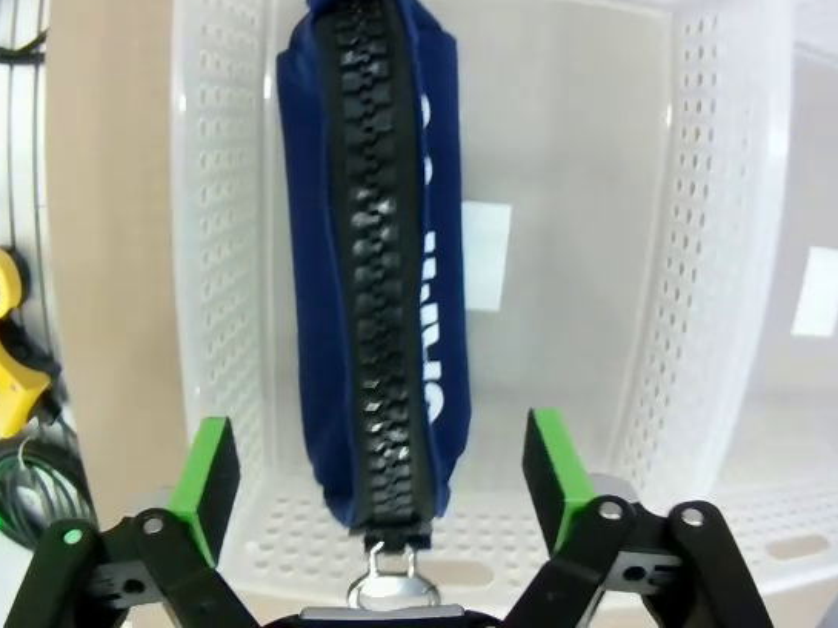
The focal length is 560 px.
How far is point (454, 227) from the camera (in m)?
0.24
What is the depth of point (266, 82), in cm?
23.8
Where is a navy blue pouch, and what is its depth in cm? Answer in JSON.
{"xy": [366, 73], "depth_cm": 15.3}
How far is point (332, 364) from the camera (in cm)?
22.9
